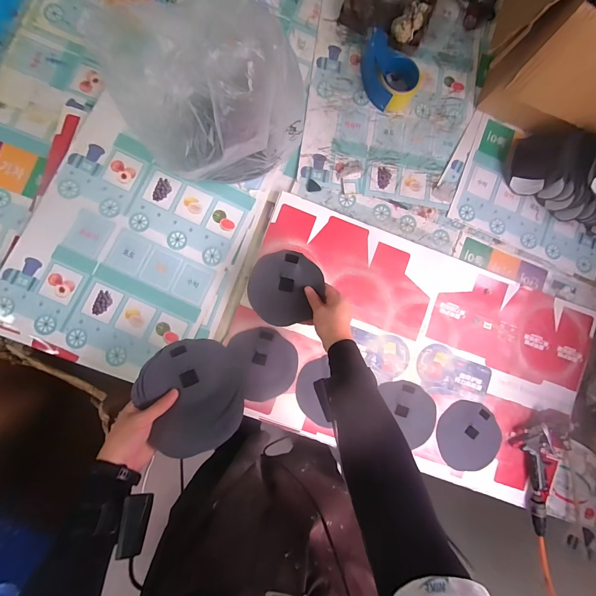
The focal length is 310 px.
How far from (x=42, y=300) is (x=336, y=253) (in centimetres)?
59.7

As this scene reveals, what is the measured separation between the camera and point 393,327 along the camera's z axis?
2.241 ft

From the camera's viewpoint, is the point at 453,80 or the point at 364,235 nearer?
the point at 364,235

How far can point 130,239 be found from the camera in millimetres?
639

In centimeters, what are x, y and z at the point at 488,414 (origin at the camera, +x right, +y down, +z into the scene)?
(42.3, 25.8, 69.2)

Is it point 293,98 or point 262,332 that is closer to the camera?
point 293,98

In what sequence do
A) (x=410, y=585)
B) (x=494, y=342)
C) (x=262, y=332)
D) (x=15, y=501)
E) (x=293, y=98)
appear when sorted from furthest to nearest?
(x=15, y=501) > (x=494, y=342) > (x=262, y=332) > (x=293, y=98) > (x=410, y=585)

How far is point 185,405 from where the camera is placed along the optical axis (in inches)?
19.95

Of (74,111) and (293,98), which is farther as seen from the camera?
(74,111)

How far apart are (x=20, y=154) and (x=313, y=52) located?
2.179ft

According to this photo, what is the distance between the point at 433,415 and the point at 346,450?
336 mm

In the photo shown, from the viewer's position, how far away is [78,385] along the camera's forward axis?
30.46 inches

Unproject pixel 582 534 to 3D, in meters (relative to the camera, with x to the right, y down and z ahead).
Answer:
(0.666, 0.554, 0.731)

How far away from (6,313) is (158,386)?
0.37 m

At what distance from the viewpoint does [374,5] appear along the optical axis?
692mm

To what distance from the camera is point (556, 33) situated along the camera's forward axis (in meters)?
0.55

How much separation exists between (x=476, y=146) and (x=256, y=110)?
23.55 inches

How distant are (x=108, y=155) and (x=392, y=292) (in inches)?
26.17

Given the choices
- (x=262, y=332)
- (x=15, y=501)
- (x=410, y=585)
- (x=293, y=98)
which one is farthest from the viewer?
(x=15, y=501)

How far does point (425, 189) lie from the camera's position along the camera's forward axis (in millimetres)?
721

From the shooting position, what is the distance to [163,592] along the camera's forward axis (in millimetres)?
404

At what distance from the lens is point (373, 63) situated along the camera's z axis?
26.95 inches

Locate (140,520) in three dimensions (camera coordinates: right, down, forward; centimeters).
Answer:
(-20.9, 29.6, 41.4)
